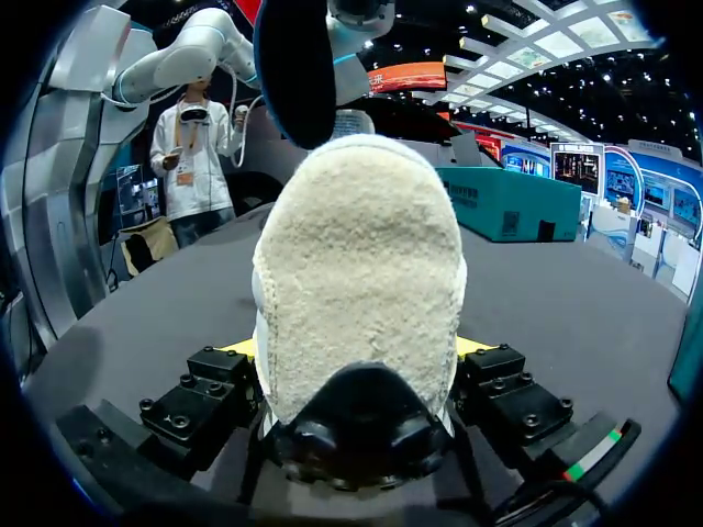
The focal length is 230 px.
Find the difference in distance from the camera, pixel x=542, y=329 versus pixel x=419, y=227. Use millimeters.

90mm

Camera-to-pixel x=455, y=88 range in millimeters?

4957mm

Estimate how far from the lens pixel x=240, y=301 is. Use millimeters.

212mm

